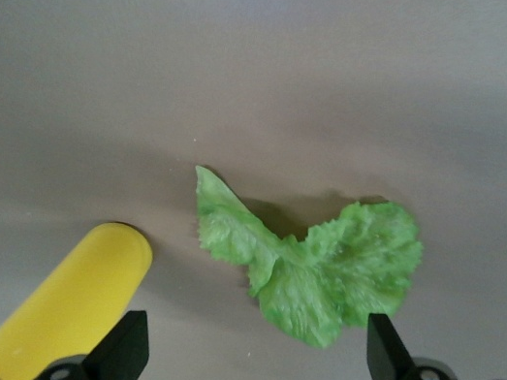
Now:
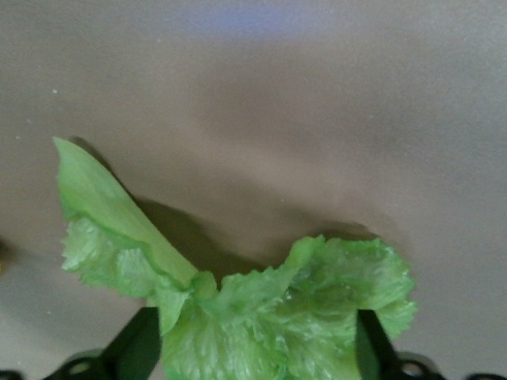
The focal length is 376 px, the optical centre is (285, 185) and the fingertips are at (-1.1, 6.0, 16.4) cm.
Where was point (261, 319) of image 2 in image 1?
[324, 268]
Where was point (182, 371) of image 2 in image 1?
[278, 309]
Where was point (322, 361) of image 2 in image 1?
[367, 290]
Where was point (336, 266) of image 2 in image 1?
[368, 222]
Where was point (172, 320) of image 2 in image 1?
[268, 275]
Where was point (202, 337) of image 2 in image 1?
[288, 285]
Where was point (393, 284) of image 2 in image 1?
[404, 229]
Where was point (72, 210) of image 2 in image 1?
[204, 209]
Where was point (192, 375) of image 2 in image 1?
[285, 310]
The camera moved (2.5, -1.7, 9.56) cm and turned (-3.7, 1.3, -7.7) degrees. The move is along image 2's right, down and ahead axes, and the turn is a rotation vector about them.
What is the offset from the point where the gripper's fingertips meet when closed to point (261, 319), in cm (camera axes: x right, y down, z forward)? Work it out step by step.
Same point in image 1: (324, 268)
Lens distortion: small
Without the rotation = (324, 268) rotated by (3.7, -1.3, 7.7) degrees = (305, 247)
Parallax in y = 247 − 319 = -72 px
Pixels from centre = 247 − 185 = 62 px
Depth = (focal length × move down − pixels from centre × move ahead) ÷ parallax = (376 × (-1.7) − 62 × 9.56) ÷ (-72) = (-639.2 − 592.72) ÷ (-72) = -1231.92 ÷ (-72) = 17.1 cm
Right of the camera = (x − centre x) × depth ÷ focal length = (261 − 285) × 17.1 ÷ 376 = -1.1 cm
Down from the camera = (y − centre y) × depth ÷ focal length = (319 − 185) × 17.1 ÷ 376 = 6.1 cm
From the fingertips = (right, down, depth) − fingertips = (-1.1, 6.1, 17.1) − (-1.1, 6.0, 16.4) = (0.0, 0.1, 0.7) cm
Would closing now pinch that exact spot? maybe
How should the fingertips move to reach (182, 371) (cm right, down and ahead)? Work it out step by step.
Same point in image 1: (278, 309)
Lens distortion: small
Without the rotation = (278, 309) rotated by (3.7, -1.3, 7.7) degrees = (255, 280)
Parallax in y = 280 − 371 = -91 px
Pixels from centre = 280 − 185 = 95 px
Depth = (focal length × move down − pixels from centre × move ahead) ÷ parallax = (376 × (-1.7) − 95 × 9.56) ÷ (-91) = (-639.2 − 908.2) ÷ (-91) = -1547.4 ÷ (-91) = 17.0 cm
Right of the camera = (x − centre x) × depth ÷ focal length = (182 − 285) × 17.0 ÷ 376 = -4.7 cm
Down from the camera = (y − centre y) × depth ÷ focal length = (371 − 185) × 17.0 ÷ 376 = 8.4 cm
From the fingertips = (right, down, depth) − fingertips = (-4.7, 8.4, 17.0) − (-1.1, 6.0, 16.4) = (-3.6, 2.4, 0.6) cm
Would closing now pinch that exact spot? no
